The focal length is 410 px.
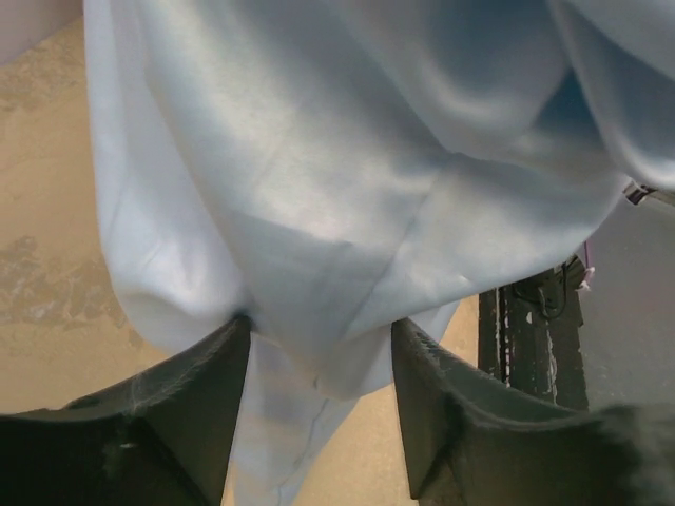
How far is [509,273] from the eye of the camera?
0.128 meters

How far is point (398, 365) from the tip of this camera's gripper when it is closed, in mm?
33

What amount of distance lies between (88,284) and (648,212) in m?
0.970

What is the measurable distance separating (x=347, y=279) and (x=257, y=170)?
4.2cm

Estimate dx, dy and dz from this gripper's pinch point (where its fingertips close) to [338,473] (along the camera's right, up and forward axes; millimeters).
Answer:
(4, -180, 237)

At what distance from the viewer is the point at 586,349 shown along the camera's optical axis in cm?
56.0

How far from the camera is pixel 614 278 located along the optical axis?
0.669m

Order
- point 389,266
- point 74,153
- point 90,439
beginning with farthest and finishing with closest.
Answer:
point 74,153 > point 389,266 > point 90,439

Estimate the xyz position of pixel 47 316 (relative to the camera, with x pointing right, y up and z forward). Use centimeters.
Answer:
(-27.8, -5.7, 38.2)

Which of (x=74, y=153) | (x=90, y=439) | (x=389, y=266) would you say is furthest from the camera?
(x=74, y=153)

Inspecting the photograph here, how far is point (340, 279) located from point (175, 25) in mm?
83

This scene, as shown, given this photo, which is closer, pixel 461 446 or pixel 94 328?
pixel 461 446

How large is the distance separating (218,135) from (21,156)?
0.498 meters

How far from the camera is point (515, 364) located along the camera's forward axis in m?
0.515

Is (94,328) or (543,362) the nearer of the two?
(94,328)

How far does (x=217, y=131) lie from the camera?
11.3 centimetres

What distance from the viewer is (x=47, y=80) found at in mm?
546

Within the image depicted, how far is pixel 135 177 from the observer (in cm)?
13.8

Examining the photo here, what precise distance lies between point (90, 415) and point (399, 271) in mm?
88

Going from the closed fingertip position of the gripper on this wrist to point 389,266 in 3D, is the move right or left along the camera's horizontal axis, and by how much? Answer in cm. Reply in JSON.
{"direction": "right", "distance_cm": 2.3}

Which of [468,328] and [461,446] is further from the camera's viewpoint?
[468,328]

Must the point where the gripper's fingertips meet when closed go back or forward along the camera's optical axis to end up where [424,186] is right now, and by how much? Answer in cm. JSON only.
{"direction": "back", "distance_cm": 2.3}

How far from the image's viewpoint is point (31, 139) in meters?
0.486

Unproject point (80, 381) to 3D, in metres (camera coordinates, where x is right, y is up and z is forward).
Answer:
(-0.234, -0.111, 0.362)

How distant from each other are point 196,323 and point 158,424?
79 millimetres

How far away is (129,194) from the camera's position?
0.138 meters

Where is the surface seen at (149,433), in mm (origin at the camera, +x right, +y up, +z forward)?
(-32, -30, 68)
